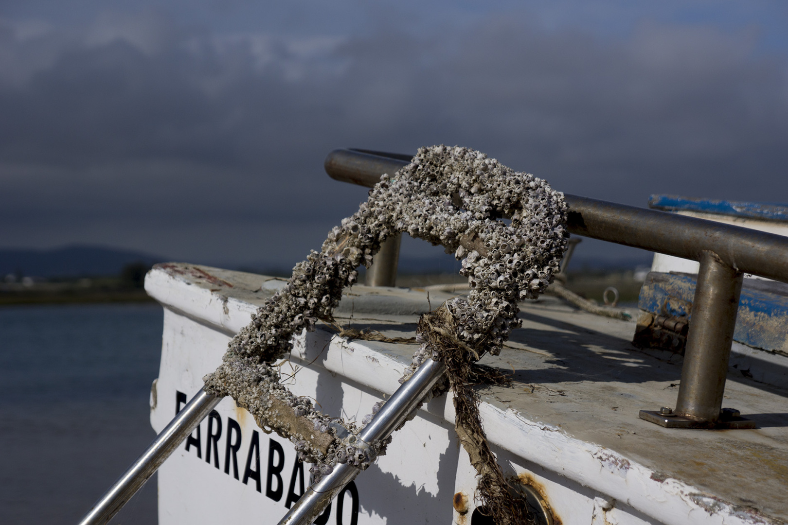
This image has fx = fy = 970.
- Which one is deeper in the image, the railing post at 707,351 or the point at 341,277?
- The point at 341,277 lies farther out.
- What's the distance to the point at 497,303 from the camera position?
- The depth is 101 centimeters.
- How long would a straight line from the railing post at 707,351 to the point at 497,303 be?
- Somewhere around 21 centimeters.
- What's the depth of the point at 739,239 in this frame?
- 92 centimeters from the camera.
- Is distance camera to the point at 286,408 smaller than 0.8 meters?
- no
